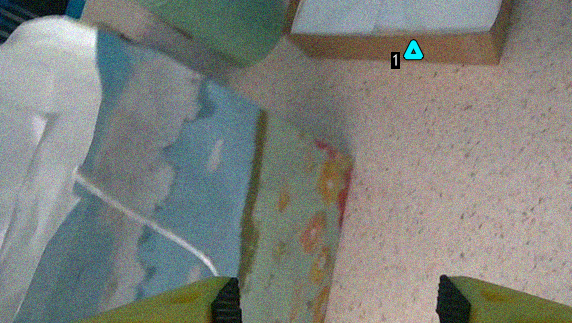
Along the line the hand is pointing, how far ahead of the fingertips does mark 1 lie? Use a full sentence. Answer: The forward distance from the fingertips along the tool axis to mark 1 is 30.3 cm.
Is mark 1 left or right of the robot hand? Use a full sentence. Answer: To line up with mark 1, the gripper must shift right.
